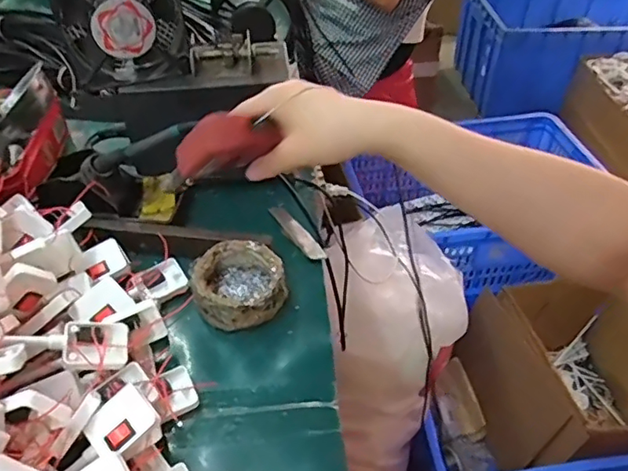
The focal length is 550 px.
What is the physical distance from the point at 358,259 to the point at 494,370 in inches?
20.70

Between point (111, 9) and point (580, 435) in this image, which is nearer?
point (111, 9)

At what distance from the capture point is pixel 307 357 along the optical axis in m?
0.503

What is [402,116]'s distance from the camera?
15.24 inches

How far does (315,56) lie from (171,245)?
31.79 inches

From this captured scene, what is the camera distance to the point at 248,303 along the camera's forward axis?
503mm

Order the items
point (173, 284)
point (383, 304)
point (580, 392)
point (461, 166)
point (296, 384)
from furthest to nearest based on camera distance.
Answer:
point (580, 392)
point (383, 304)
point (173, 284)
point (296, 384)
point (461, 166)

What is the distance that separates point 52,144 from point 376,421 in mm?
623

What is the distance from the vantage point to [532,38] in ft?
5.705

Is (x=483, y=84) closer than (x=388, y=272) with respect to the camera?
No

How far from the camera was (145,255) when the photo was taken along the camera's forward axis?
58.4cm

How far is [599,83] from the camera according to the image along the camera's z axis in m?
1.689

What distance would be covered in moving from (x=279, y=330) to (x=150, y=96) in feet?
0.931

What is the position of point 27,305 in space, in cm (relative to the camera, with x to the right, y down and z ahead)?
(-23.7, 5.8, 45.6)

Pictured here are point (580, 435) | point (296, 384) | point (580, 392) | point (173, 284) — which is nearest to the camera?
point (296, 384)

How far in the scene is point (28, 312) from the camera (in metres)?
0.455

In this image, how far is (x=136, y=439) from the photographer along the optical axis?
1.296ft

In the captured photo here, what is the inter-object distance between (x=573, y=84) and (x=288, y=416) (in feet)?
5.732

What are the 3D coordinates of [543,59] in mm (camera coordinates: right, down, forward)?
(745, -571, 1783)

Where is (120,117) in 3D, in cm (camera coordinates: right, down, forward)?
(-20.9, -12.7, 59.3)

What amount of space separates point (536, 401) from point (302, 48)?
879 mm

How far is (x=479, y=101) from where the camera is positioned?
6.373 ft

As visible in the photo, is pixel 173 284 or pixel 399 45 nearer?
pixel 173 284
